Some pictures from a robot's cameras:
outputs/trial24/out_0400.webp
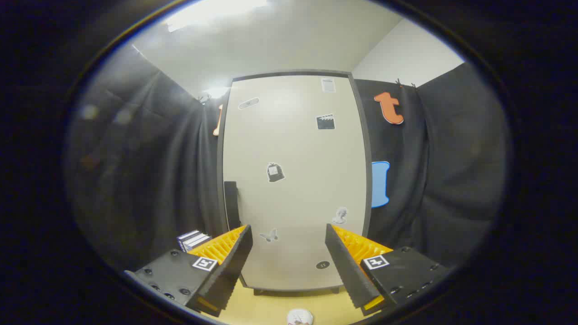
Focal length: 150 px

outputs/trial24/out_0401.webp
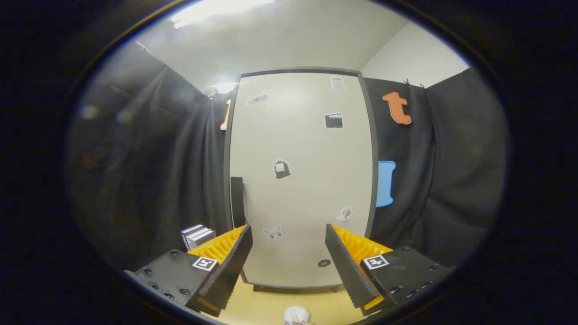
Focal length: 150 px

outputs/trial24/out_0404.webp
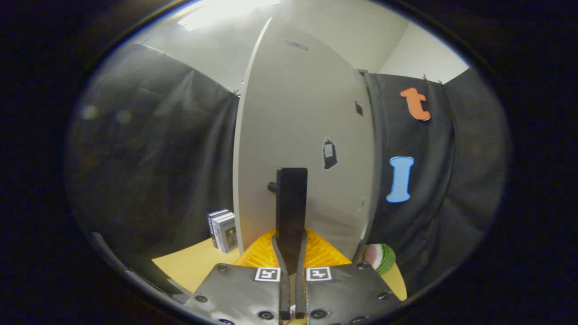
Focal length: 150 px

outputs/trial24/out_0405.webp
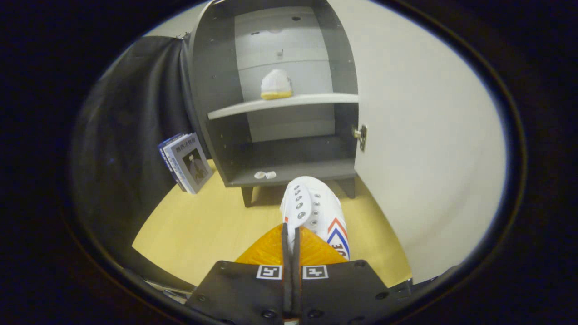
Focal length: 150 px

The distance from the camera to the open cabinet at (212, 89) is 29.1 cm.
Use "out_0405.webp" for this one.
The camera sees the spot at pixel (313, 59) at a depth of 41.5 cm.
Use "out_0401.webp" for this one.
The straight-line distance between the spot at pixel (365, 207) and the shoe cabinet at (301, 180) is 17.8 cm.
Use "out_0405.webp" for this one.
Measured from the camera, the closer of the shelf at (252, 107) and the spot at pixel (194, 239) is the shelf at (252, 107).
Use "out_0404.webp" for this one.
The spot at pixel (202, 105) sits 81.4 cm from the camera.
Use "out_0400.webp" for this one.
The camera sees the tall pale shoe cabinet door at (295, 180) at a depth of 33.9 cm.
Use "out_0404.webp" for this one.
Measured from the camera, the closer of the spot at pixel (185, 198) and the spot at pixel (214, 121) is the spot at pixel (185, 198).
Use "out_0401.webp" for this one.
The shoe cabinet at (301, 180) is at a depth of 33.5 cm.
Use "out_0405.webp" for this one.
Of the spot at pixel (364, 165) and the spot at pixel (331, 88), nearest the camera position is the spot at pixel (364, 165).
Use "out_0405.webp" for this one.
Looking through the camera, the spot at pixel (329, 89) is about 48.2 cm away.
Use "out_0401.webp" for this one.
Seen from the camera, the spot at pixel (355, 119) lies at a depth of 33.3 cm.
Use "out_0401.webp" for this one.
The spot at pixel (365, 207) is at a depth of 31.3 cm.
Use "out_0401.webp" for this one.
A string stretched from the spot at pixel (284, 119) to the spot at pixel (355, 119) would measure 17.9 cm.
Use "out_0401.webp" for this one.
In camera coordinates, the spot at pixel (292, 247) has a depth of 32.2 cm.
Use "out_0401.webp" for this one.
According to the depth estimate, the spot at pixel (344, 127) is 33.4 cm from the camera.
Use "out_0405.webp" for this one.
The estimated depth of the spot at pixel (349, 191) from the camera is 41.3 cm.
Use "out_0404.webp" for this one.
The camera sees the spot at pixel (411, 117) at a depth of 63.8 cm.
